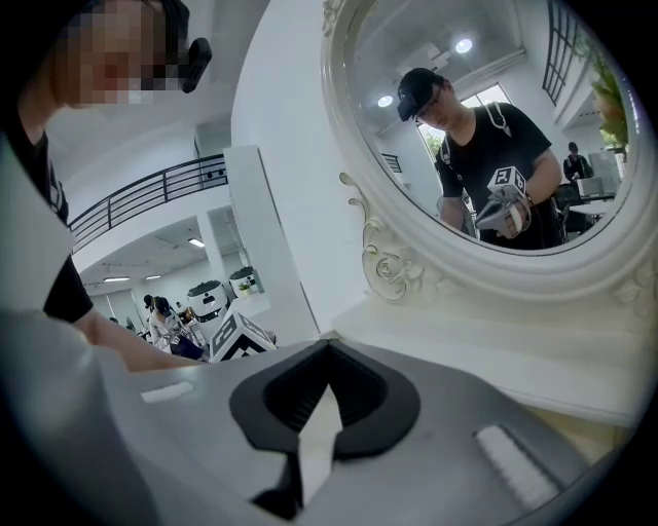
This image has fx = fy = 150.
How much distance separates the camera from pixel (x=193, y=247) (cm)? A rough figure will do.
349 centimetres
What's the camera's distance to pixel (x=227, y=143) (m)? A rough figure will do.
2.91 metres
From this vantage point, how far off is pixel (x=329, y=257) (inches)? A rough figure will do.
23 inches
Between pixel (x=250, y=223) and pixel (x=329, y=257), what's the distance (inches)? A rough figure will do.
27 inches
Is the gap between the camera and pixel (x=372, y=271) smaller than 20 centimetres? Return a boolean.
false
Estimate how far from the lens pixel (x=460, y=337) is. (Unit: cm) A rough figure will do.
19 centimetres
